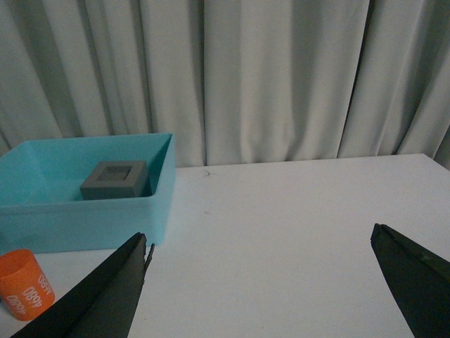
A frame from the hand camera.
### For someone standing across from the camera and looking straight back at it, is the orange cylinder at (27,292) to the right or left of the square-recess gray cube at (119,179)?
Right.

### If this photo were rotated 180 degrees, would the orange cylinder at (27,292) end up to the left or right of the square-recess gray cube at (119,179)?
Right.

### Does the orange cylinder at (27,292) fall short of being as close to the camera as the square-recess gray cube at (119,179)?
No.

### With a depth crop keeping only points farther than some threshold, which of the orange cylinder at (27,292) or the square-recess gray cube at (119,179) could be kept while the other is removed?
The square-recess gray cube.

